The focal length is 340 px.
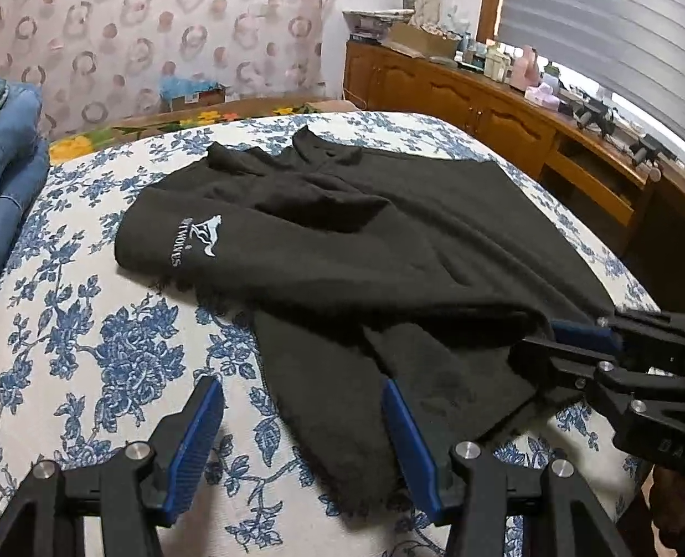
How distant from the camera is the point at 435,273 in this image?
18.9 cm

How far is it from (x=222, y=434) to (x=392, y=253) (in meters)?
0.136

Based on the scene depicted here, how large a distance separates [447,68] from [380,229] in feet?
5.198

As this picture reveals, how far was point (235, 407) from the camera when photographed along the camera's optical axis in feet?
0.430

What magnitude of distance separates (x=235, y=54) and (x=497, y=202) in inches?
77.64

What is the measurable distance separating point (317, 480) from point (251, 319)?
0.085 meters

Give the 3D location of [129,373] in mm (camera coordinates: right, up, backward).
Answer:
(-98, -44, -131)

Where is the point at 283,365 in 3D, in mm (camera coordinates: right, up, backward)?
(-25, -37, -142)

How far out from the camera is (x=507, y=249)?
22.6 centimetres

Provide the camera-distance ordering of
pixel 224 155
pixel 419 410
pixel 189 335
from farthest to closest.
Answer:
pixel 224 155 > pixel 189 335 > pixel 419 410

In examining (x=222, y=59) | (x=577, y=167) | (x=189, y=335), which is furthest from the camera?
(x=222, y=59)

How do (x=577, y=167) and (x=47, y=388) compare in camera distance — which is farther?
(x=577, y=167)

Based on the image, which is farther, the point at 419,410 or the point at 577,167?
the point at 577,167

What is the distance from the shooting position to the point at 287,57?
175.5 centimetres

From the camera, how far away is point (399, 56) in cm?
155.5

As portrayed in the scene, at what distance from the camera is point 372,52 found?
1.725 metres

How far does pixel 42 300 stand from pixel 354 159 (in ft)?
0.872

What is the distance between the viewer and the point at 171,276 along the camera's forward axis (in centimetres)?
16.9

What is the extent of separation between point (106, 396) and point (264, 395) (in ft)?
0.248

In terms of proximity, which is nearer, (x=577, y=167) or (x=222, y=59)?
(x=577, y=167)

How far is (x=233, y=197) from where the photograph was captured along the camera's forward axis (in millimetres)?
219

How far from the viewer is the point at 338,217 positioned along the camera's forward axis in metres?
0.215

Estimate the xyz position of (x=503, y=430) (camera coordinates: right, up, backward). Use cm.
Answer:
(7.8, -7.0, -13.7)
